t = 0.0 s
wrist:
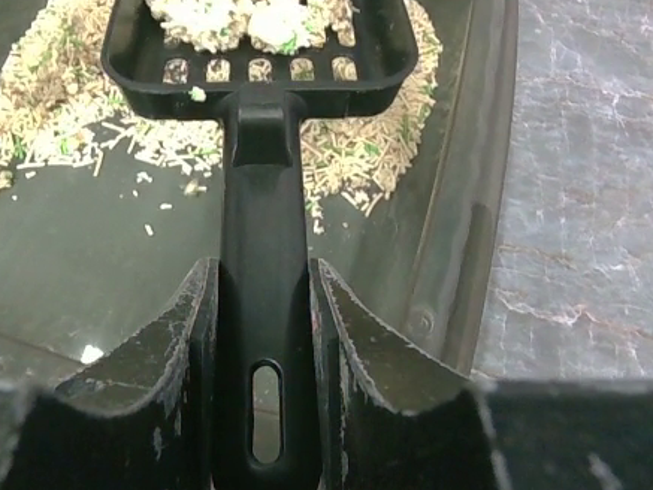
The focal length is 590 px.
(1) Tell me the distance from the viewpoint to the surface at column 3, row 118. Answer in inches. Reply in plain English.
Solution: The camera is 11.2 inches from the surface at column 3, row 118.
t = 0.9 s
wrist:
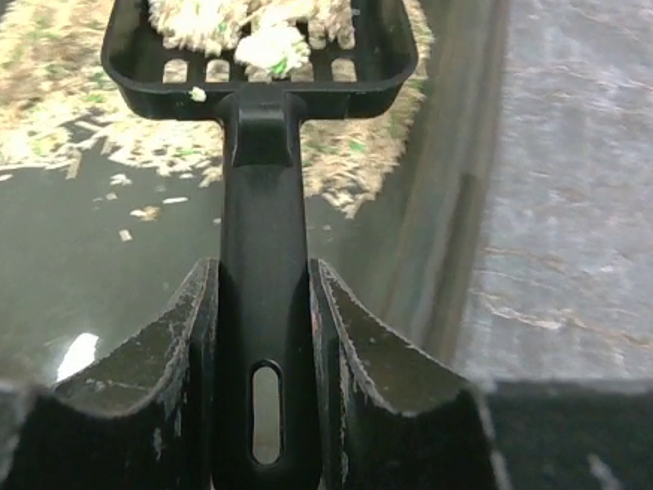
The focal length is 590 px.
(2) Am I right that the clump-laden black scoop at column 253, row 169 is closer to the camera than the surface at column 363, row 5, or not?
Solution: Yes
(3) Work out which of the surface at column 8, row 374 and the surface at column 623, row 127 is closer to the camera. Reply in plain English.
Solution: That would be the surface at column 8, row 374.
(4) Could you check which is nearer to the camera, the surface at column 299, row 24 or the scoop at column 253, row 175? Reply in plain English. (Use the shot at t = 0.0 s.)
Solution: The scoop at column 253, row 175 is closer to the camera.
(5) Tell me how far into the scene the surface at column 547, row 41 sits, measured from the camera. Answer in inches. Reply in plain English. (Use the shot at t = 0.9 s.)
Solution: The camera is 13.9 inches from the surface at column 547, row 41.
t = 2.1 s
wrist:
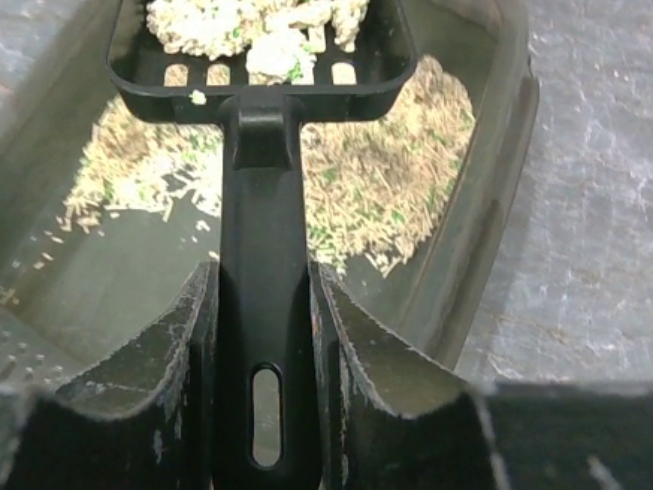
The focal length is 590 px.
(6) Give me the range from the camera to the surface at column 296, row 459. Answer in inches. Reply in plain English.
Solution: Maybe 4.7 inches.
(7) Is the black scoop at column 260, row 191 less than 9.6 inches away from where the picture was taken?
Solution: Yes
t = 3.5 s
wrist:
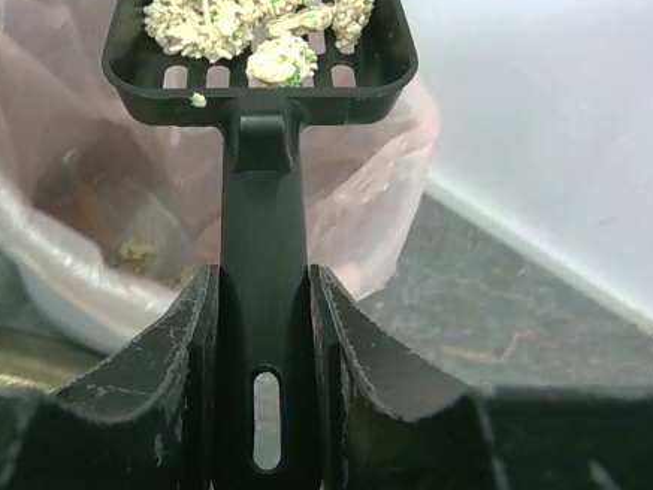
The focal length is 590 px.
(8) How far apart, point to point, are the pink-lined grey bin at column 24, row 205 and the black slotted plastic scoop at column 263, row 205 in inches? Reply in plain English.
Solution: Roughly 5.3 inches in a straight line.
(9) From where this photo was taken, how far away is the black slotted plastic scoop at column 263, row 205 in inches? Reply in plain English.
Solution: That's 5.8 inches.
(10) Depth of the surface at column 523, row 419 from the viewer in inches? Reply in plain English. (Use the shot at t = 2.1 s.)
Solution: It's about 1.4 inches away.
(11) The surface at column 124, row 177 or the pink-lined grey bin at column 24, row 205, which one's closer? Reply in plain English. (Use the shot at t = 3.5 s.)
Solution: I'd say the pink-lined grey bin at column 24, row 205.
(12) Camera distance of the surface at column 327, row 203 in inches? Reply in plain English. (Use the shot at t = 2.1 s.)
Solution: The depth is 14.2 inches.
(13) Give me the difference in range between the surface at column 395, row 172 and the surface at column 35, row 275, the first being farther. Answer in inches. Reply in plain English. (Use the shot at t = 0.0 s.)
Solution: My estimate is 2.0 inches.
